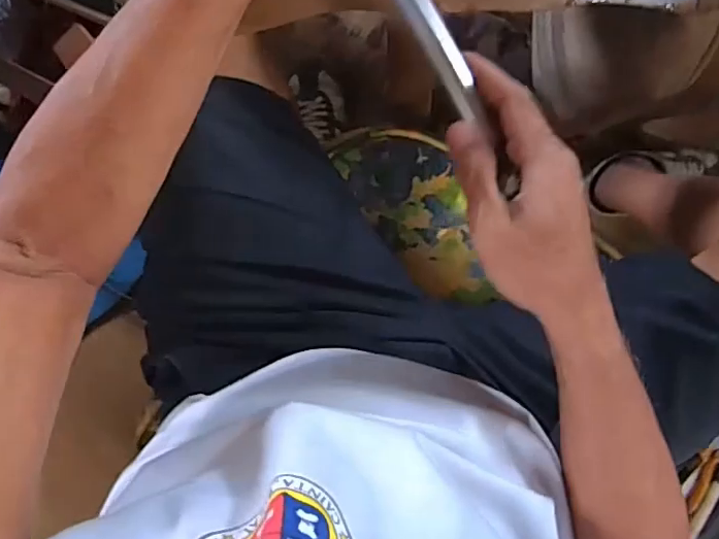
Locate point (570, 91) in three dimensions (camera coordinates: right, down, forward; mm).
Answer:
(245, -195, 675)

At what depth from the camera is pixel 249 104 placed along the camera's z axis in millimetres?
496

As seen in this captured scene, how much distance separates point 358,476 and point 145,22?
233 millimetres

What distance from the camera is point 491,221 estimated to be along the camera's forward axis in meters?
0.330

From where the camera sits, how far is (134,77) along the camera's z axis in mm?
272

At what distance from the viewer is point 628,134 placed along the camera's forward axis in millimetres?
797

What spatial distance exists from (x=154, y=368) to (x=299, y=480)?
0.311 meters

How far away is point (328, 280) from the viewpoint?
1.600 ft

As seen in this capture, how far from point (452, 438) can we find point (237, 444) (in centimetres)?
11.7

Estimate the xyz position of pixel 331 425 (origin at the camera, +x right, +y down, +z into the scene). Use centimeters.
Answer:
(-1.3, 7.7, 31.0)

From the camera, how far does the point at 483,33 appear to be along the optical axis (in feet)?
2.882

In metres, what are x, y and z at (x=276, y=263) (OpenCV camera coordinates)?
(-0.063, -0.004, 0.481)

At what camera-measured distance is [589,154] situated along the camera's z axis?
0.814 meters

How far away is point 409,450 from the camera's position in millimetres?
315

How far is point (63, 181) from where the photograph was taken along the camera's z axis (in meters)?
0.270
